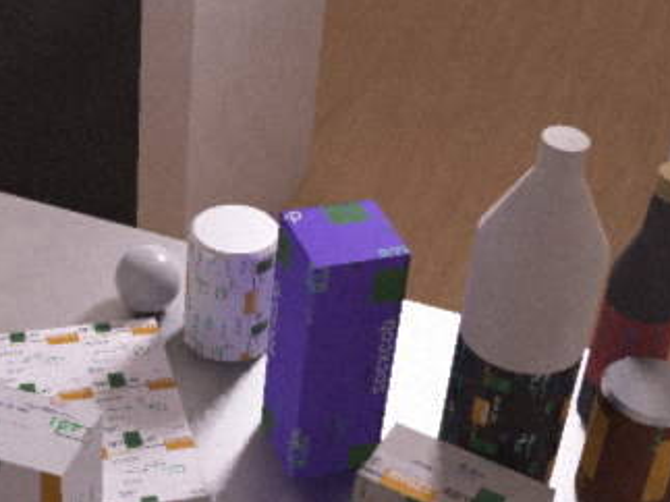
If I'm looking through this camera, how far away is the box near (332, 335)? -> 38.7 in
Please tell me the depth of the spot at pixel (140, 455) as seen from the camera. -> 41.0 in
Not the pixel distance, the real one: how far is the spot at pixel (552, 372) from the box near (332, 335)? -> 6.0 in
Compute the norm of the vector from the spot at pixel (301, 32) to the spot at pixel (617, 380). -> 69.2 in
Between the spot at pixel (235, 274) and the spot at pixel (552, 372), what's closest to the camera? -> The spot at pixel (552, 372)
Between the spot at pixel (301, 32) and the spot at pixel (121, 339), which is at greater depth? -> The spot at pixel (301, 32)
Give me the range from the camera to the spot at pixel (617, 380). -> 39.9 in
